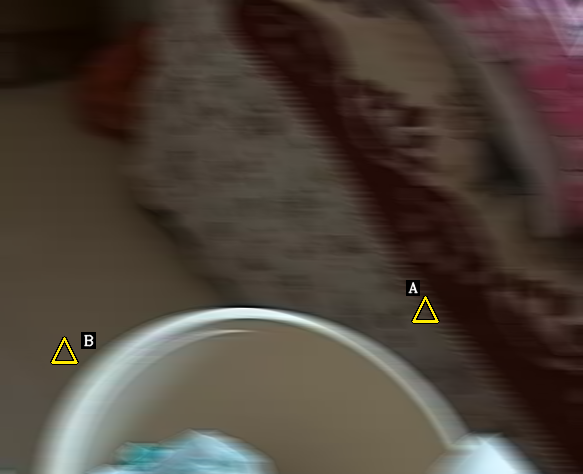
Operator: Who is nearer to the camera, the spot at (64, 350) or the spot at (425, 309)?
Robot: the spot at (425, 309)
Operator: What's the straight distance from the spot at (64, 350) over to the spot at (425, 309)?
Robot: approximately 47.9 cm
